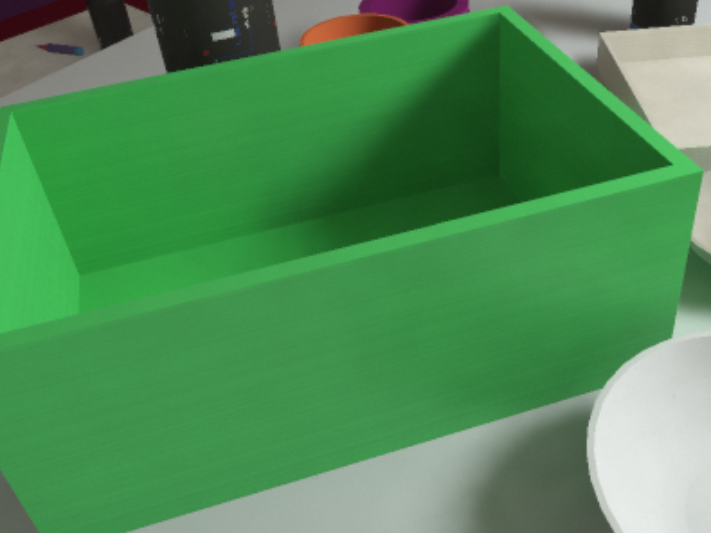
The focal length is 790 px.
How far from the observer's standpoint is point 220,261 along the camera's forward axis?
495 mm

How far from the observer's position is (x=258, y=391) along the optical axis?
32.8cm

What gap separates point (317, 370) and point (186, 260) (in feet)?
0.65

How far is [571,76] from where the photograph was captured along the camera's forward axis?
39.2 cm

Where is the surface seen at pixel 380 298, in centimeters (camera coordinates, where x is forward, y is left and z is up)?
(31.4, -1.0, -1.2)

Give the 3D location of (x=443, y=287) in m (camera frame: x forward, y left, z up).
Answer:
(0.319, -0.036, -0.008)

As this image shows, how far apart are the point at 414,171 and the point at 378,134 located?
4.1 cm

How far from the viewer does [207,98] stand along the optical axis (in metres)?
0.45

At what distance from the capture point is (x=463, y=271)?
31.7 cm

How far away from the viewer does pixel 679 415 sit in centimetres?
35.5

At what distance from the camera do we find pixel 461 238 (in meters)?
0.31

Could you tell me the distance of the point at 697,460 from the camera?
0.35 metres

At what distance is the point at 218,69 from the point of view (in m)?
0.44

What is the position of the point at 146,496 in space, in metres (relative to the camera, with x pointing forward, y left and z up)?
(0.349, 0.090, -0.098)
